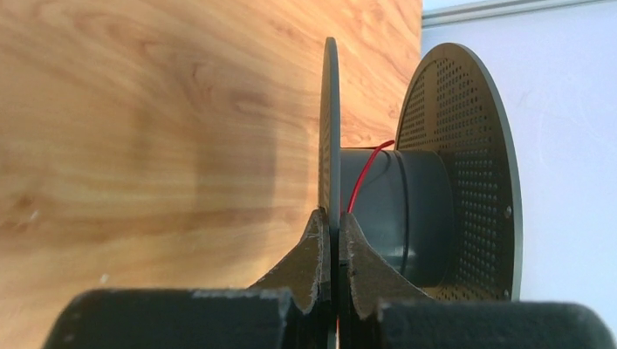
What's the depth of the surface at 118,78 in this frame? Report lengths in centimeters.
approx. 22.4 centimeters

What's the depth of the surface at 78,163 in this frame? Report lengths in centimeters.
approx. 20.6 centimeters

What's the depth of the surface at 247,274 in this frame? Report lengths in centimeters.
approx. 32.3 centimeters

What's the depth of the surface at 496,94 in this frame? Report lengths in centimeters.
approx. 14.4 centimeters

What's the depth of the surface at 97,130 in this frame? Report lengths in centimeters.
approx. 21.4 centimeters

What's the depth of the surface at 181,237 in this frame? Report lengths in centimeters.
approx. 26.4 centimeters

